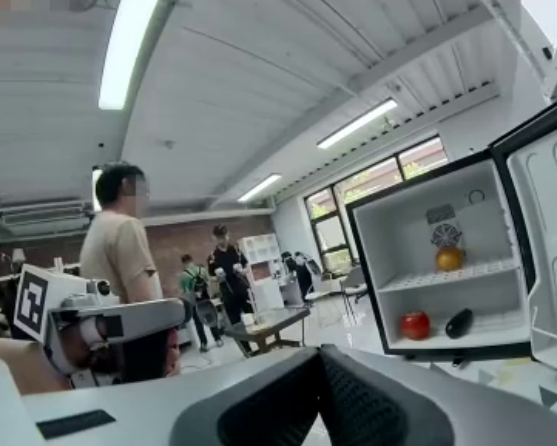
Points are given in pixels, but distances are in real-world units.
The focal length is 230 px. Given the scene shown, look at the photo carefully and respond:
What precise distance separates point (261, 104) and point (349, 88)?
3.268 ft

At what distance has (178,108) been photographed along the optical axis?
2.290 meters

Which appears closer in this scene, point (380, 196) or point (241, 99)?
point (380, 196)

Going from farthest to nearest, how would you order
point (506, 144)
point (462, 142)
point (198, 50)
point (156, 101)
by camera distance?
point (462, 142) > point (156, 101) > point (198, 50) > point (506, 144)

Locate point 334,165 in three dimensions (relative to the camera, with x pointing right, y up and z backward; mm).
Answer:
(1070, 1134, -4435)

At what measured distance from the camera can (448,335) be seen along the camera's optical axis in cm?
45.2

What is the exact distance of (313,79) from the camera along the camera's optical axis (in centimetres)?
228.7

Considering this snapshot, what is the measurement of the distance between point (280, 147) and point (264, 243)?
8.123 ft

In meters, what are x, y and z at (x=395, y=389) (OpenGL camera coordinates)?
(0.034, -0.052, -0.056)

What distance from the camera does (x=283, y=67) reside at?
2043 mm

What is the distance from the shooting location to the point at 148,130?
2.471 m

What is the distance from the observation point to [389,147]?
386.0 centimetres

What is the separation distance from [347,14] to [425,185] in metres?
1.934

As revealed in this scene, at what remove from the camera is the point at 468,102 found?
8.925 ft

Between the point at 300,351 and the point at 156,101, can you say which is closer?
the point at 300,351

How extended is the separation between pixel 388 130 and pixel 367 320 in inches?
124.33

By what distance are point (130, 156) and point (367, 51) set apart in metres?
3.027

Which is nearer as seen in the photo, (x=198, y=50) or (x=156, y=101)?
(x=198, y=50)

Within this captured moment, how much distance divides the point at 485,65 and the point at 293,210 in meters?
4.181

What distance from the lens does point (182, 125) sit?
258.6 centimetres

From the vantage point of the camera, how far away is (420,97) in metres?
2.842

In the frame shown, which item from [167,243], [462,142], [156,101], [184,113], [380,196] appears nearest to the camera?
[380,196]

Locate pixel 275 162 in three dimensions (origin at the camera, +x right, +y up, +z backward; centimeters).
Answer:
(-6.4, 99.6, -383.9)
